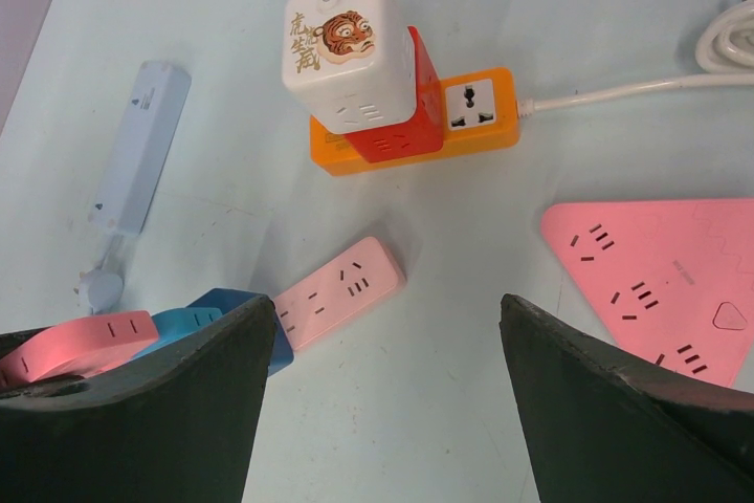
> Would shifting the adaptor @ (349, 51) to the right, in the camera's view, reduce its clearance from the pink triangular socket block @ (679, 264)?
Yes
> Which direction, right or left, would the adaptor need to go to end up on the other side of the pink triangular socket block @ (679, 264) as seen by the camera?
Right
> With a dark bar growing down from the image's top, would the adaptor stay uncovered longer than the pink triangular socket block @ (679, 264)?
No
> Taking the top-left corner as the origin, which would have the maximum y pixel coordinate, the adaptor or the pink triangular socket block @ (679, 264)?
The pink triangular socket block
